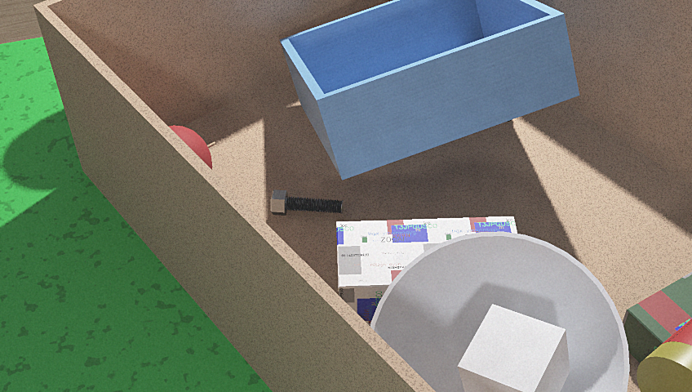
Operator: What distance is the bolt @ (303, 204) from the camera at?
(A) 348 cm (B) 75 cm (C) 161 cm
Robot: B
Operator: What distance is pixel (334, 63) from the camera at?
(A) 24 cm (B) 84 cm (C) 45 cm
Robot: B
Operator: distance camera pixel (332, 192)
(A) 77 cm (B) 51 cm
Robot: A
Operator: What is the depth value of the bin @ (429, 85)?
(A) 66 cm (B) 47 cm (C) 93 cm
Robot: A
